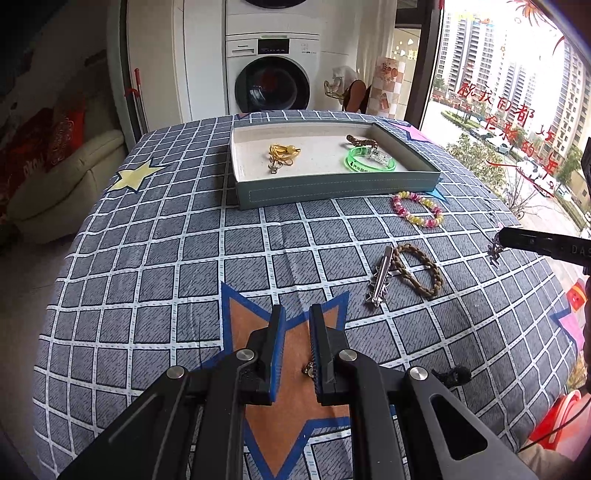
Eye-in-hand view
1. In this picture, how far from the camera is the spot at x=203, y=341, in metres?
0.151
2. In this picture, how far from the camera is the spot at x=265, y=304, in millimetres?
175
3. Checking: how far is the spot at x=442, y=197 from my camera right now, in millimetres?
295
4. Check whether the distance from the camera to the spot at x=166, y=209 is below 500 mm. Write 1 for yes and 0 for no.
1
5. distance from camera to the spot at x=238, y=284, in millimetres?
185
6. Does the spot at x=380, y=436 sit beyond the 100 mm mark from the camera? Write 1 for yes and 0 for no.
0
